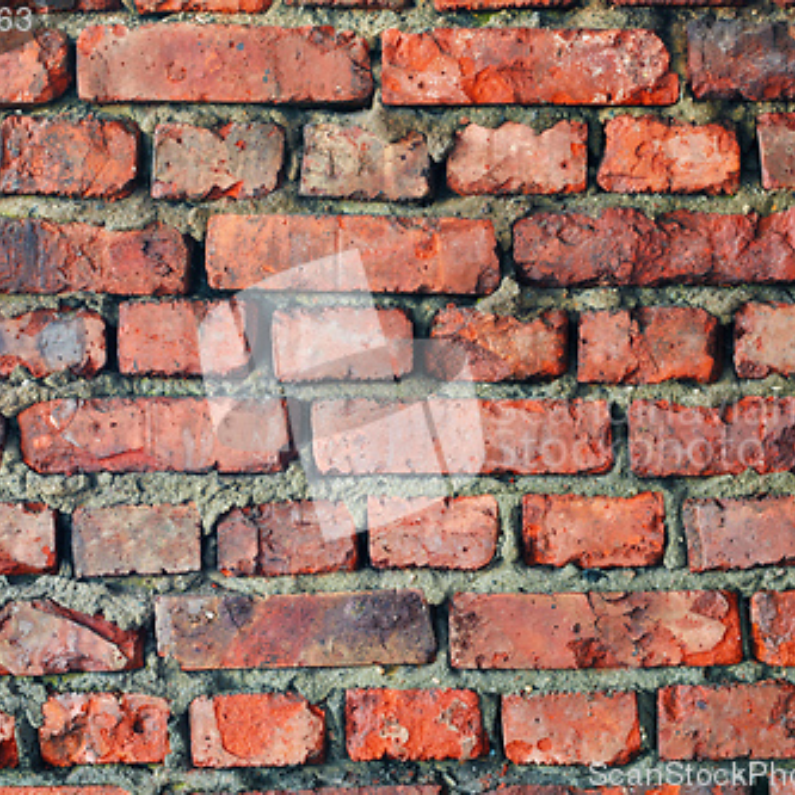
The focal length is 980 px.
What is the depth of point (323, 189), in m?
0.799
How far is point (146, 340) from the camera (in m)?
0.797
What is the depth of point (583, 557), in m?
0.810
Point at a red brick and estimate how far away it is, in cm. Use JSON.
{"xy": [781, 435], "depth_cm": 80.7}
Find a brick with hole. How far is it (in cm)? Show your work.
Position in the image: (414, 724)
Endpoints: (344, 722), (483, 726)
Span in the image = √((483 - 344)² + (726 - 722)²) = 139 px
Real span ≈ 11.5 cm
Distance from the camera = focal length × real span / span in the image = 980 × 11.5 / 139 = 81.1 cm
